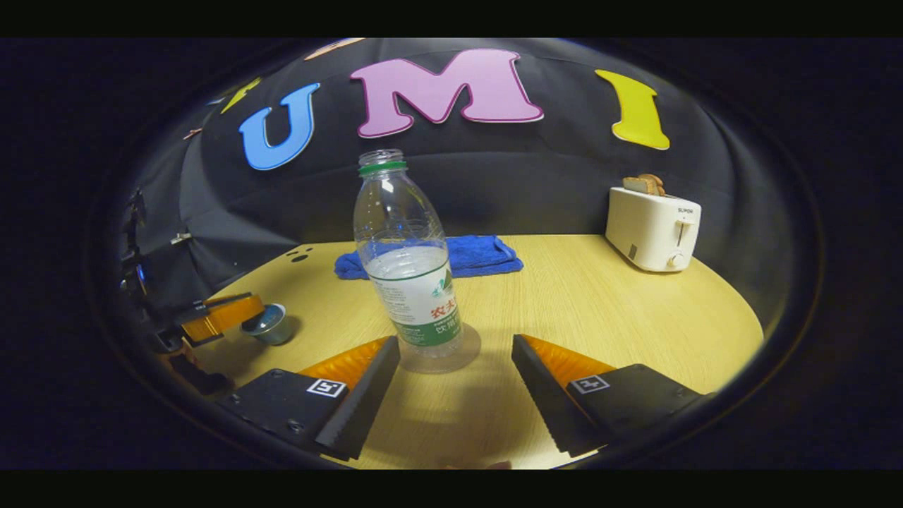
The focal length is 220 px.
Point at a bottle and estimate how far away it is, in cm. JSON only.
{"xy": [399, 235], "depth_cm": 14.2}
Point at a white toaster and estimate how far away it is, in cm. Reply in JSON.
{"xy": [640, 235], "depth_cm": 29.9}
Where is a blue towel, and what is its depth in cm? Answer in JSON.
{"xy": [494, 259], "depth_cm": 39.0}
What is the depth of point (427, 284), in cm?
15.8
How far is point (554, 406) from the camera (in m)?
0.075
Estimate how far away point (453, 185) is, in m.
0.476
